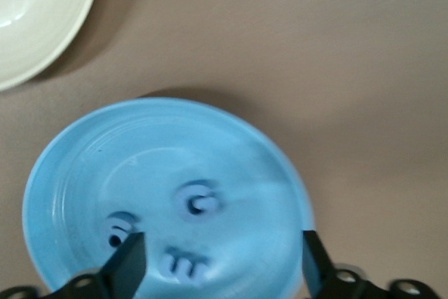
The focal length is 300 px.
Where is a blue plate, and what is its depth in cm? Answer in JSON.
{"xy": [178, 171], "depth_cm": 21.7}
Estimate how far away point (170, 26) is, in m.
0.195
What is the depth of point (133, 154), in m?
0.213
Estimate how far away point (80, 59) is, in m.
0.200
